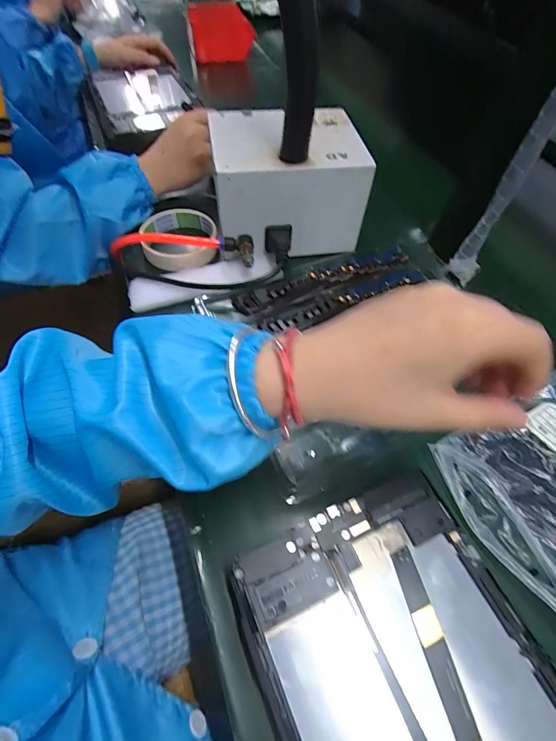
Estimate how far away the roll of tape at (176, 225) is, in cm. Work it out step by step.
Opposite edges: (138, 230), (217, 230)
Real size ≈ 9.0 cm
Size in the image = 217 - 138 = 79 px
Focal length ≈ 360 px
Depth = focal length * real size / size in the image = 360 * 9.0 / 79 = 41.0 cm
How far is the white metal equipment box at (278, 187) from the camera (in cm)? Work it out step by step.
Opposite edges: (213, 177), (374, 177)
Real size ≈ 17.9 cm
Size in the image = 374 - 213 = 161 px
Depth = focal length * real size / size in the image = 360 * 17.9 / 161 = 40.0 cm
